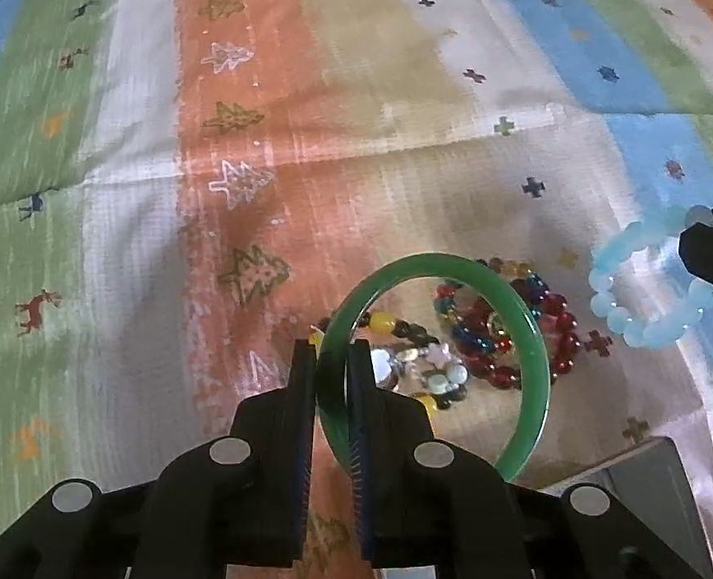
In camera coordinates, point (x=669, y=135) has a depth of 357 mm.
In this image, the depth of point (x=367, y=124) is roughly 339 mm.
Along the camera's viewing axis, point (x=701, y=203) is 331 mm out.
